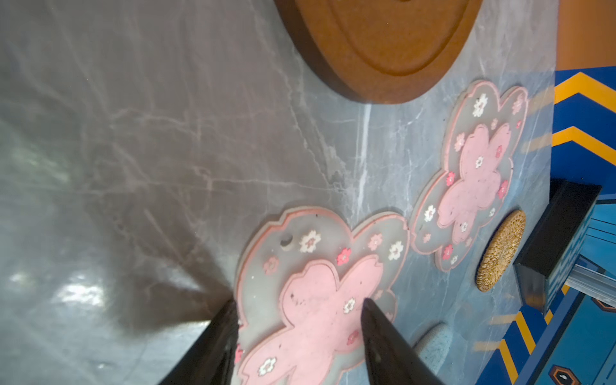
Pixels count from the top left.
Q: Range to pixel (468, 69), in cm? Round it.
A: 13 centimeters
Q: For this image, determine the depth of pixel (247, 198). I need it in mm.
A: 84 millimeters
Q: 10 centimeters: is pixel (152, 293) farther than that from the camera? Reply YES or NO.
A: NO
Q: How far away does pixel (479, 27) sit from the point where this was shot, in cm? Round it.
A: 12 centimeters
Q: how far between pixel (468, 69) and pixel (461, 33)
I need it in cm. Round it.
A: 4 centimeters
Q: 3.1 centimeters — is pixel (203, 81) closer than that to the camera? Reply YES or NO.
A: NO
